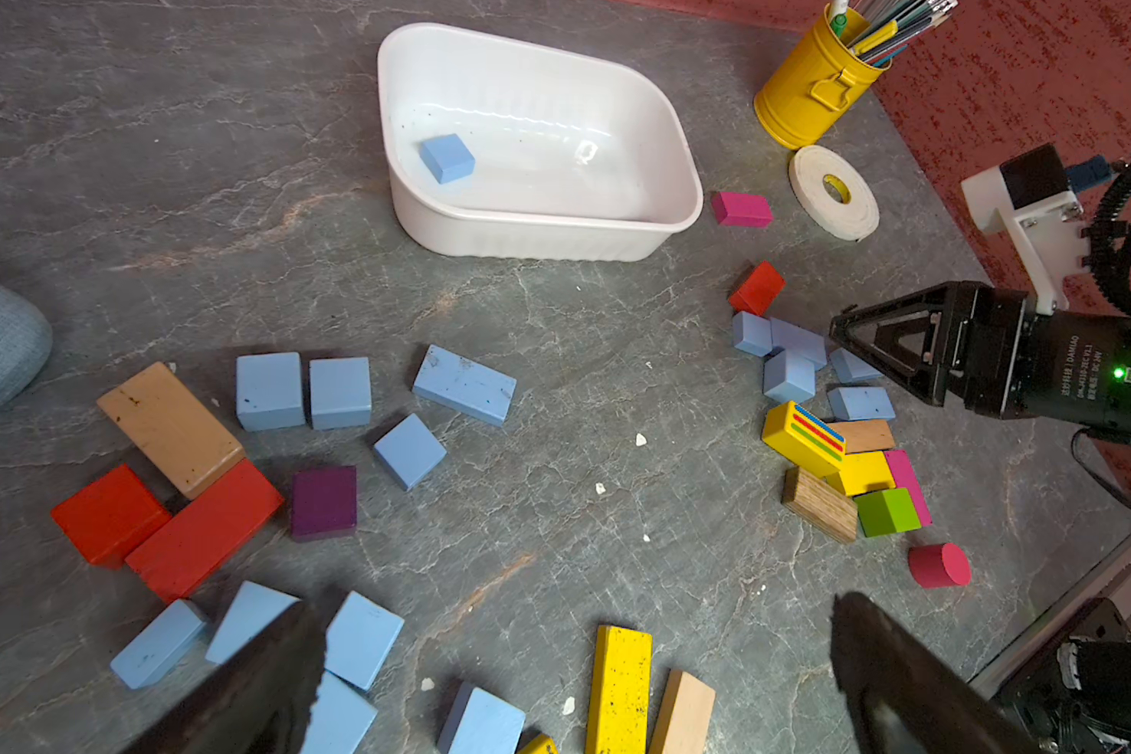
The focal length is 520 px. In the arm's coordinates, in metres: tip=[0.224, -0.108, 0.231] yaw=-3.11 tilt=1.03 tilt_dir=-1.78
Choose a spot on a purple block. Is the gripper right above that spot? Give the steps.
Purple block: pixel (326, 491)
Going straight down, the gripper lands at: (421, 636)
Error right in the image: about -0.060 m
Error up in the image: about 0.059 m
Image right, in the arm's axes = (cos(yaw), sin(yaw)) = (cos(-3.11), sin(-3.11)) = (-1.000, -0.032)
Image up, in the arm's axes = (-sin(yaw), cos(yaw)) = (0.032, -1.000)
Move = error right * image right + error up * image up = -0.060 * (-1.000, -0.032) + 0.059 * (0.032, -1.000) = (0.062, -0.057) m
Target = tip + move = (0.224, -0.108) + (0.062, -0.057) = (0.286, -0.165) m
Length of the move = sqrt(0.062^2 + (-0.057)^2) = 0.084 m
Lined up (within 0.02 m)? 0.084 >= 0.02, so no
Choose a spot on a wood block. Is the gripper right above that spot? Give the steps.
Wood block: pixel (152, 408)
Going straight down, the gripper lands at: (421, 636)
Error right in the image: about -0.143 m
Error up in the image: about 0.089 m
Image right, in the arm's axes = (cos(yaw), sin(yaw)) = (cos(-3.11), sin(-3.11)) = (-1.000, -0.032)
Image up, in the arm's axes = (-sin(yaw), cos(yaw)) = (0.032, -1.000)
Move = error right * image right + error up * image up = -0.143 * (-1.000, -0.032) + 0.089 * (0.032, -1.000) = (0.146, -0.084) m
Target = tip + move = (0.224, -0.108) + (0.146, -0.084) = (0.370, -0.192) m
Length of the move = sqrt(0.146^2 + (-0.084)^2) = 0.168 m
Lined up (within 0.02 m)? 0.168 >= 0.02, so no
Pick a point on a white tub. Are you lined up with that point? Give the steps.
White tub: pixel (586, 185)
Going straight down, the gripper lands at: (421, 636)
Error right in the image: about 0.094 m
Error up in the image: about 0.329 m
Image right, in the arm's axes = (cos(yaw), sin(yaw)) = (cos(-3.11), sin(-3.11)) = (-1.000, -0.032)
Image up, in the arm's axes = (-sin(yaw), cos(yaw)) = (0.032, -1.000)
Move = error right * image right + error up * image up = 0.094 * (-1.000, -0.032) + 0.329 * (0.032, -1.000) = (-0.083, -0.332) m
Target = tip + move = (0.224, -0.108) + (-0.083, -0.332) = (0.141, -0.440) m
Length of the move = sqrt((-0.083)^2 + (-0.332)^2) = 0.342 m
Lined up (within 0.02 m)? 0.342 >= 0.02, so no
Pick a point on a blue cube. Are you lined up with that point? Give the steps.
Blue cube: pixel (336, 376)
Going straight down, the gripper lands at: (421, 636)
Error right in the image: about -0.067 m
Error up in the image: about 0.117 m
Image right, in the arm's axes = (cos(yaw), sin(yaw)) = (cos(-3.11), sin(-3.11)) = (-1.000, -0.032)
Image up, in the arm's axes = (-sin(yaw), cos(yaw)) = (0.032, -1.000)
Move = error right * image right + error up * image up = -0.067 * (-1.000, -0.032) + 0.117 * (0.032, -1.000) = (0.071, -0.115) m
Target = tip + move = (0.224, -0.108) + (0.071, -0.115) = (0.295, -0.223) m
Length of the move = sqrt(0.071^2 + (-0.115)^2) = 0.135 m
Lined up (within 0.02 m)? 0.135 >= 0.02, so no
